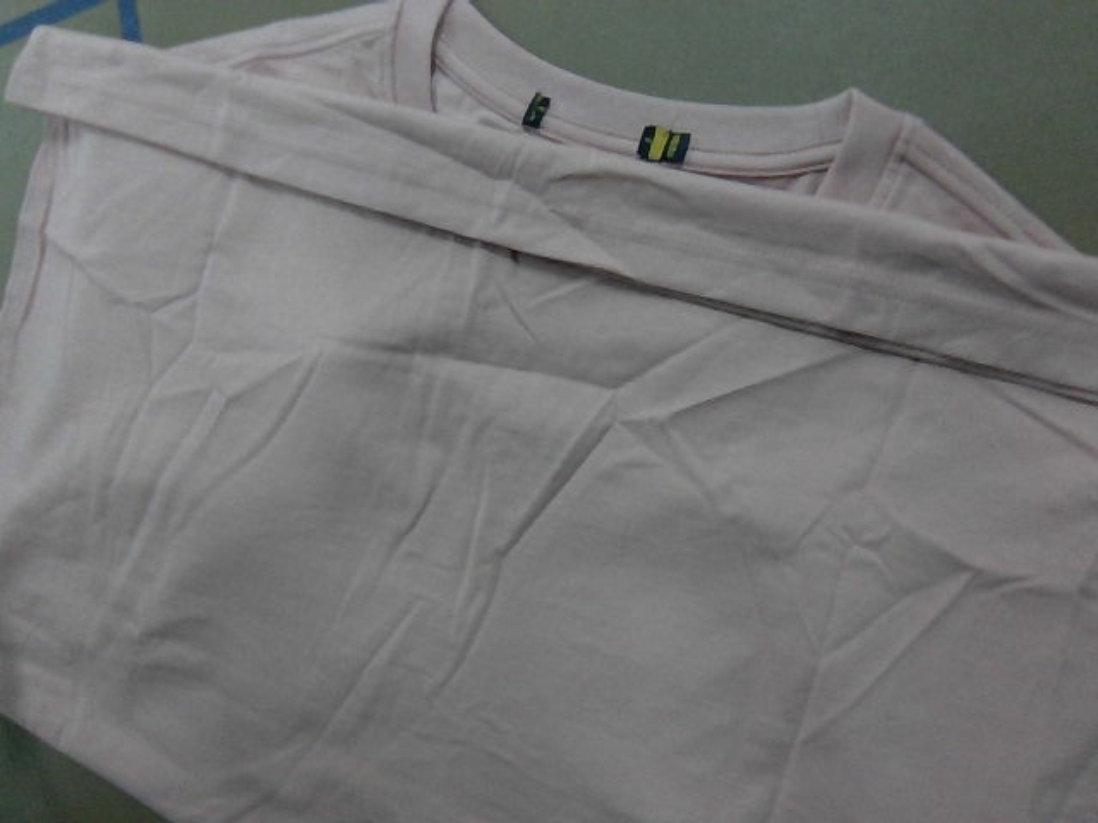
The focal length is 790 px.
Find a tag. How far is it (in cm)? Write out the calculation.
Position in the image: (661, 144)
Edge pixels: (641, 140), (684, 150)
Apparent size = sqrt((684 - 641)^2 + (150 - 140)^2) = 44 px
Physical size: about 1.6 cm
Depth = focal length * physical size / apparent size = 790 * 1.6 / 44 = 28.7 cm
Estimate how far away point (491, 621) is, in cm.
29.8
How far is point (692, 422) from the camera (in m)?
0.28
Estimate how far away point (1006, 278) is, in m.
0.25
